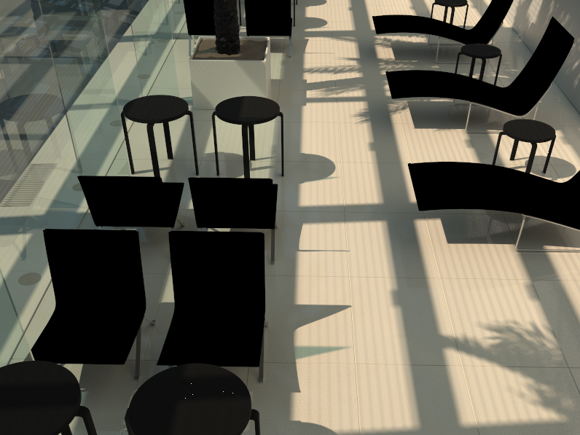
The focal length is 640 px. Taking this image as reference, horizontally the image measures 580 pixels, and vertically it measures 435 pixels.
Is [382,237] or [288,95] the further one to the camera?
[288,95]

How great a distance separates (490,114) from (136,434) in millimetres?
7108

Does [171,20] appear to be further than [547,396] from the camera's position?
Yes

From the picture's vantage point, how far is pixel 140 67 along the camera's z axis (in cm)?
898

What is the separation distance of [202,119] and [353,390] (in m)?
5.18

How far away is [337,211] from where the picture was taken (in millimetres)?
6731

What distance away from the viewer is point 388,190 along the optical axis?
712cm

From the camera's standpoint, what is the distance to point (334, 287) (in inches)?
221

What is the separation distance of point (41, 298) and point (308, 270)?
2351 millimetres

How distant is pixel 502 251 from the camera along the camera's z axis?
6107 millimetres

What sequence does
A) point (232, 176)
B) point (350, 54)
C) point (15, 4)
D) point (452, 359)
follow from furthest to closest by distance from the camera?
point (350, 54) > point (232, 176) > point (15, 4) > point (452, 359)

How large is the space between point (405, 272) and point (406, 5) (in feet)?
29.7

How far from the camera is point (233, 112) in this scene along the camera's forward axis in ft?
22.7

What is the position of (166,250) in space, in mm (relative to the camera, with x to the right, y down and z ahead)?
(-1178, 316, 6122)

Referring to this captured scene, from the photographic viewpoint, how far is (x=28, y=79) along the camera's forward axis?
5462 mm

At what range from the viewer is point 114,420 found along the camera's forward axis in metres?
4.29

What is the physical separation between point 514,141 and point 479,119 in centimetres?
123

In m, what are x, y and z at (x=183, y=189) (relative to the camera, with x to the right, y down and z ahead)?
(-1.17, -0.29, 7.13)

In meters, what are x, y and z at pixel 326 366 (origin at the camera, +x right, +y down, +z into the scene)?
(0.28, 1.13, 4.76)

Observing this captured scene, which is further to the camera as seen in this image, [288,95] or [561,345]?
[288,95]

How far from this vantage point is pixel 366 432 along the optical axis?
4196 mm

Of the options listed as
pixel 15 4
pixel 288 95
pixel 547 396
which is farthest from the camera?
pixel 288 95

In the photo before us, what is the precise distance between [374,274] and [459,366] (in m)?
1.32
